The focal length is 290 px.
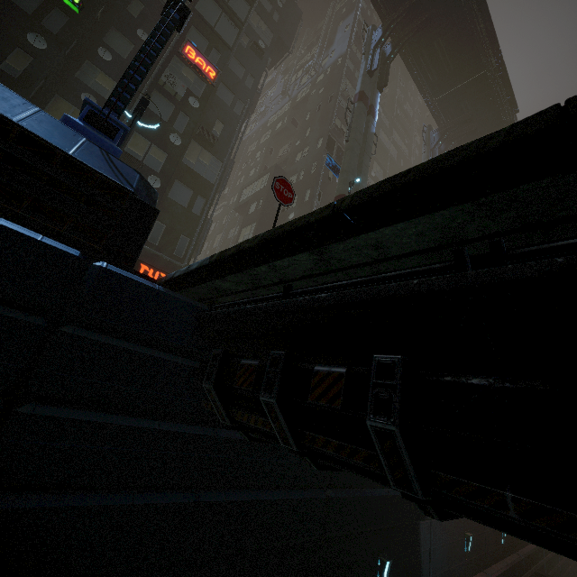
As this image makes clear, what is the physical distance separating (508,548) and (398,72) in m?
54.7

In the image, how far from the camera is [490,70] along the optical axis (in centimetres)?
2292

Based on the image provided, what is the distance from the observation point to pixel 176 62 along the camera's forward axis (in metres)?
16.5

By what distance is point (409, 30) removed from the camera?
21.2 metres

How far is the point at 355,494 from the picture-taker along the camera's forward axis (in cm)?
700

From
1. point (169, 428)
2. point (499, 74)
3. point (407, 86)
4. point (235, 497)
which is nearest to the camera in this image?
point (169, 428)

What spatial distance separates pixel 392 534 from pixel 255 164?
36011 mm

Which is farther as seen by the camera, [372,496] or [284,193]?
[372,496]

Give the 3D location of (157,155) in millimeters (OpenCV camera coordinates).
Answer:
(-6824, -6918, 15008)

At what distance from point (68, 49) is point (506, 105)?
3202 centimetres

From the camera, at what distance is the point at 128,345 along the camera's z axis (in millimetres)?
4090

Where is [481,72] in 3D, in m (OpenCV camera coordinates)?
(15.57, -17.39, 23.23)

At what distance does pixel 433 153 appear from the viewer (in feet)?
89.6

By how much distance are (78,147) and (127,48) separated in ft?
56.4

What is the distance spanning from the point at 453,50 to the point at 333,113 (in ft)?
32.5

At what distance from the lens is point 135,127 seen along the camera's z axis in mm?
14344

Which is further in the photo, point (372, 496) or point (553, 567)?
point (553, 567)

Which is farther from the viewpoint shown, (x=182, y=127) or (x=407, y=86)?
(x=407, y=86)

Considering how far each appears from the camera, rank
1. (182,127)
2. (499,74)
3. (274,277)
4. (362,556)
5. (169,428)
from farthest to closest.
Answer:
(499,74) > (182,127) > (362,556) > (169,428) > (274,277)

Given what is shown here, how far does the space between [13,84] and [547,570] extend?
39.6m

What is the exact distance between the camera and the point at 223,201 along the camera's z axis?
3869cm

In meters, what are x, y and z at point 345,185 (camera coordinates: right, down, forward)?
(3.31, -5.96, 16.66)

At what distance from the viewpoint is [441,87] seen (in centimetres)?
2480
